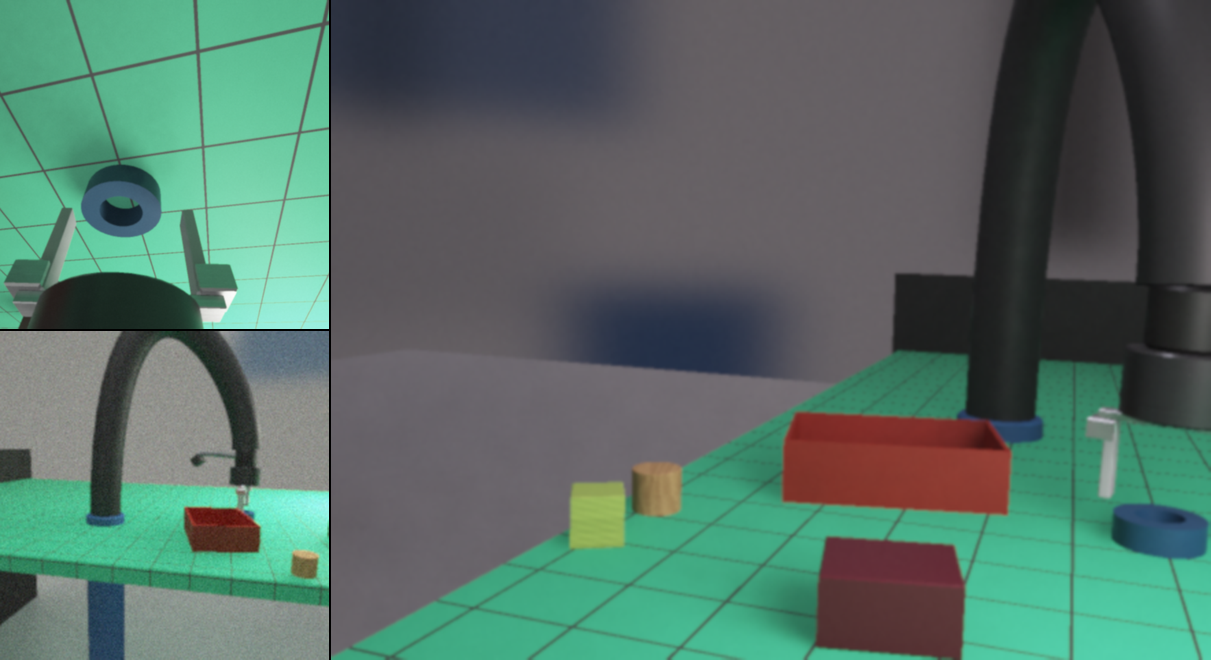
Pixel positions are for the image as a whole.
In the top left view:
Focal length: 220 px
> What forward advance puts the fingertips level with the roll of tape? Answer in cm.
0.6 centimeters.
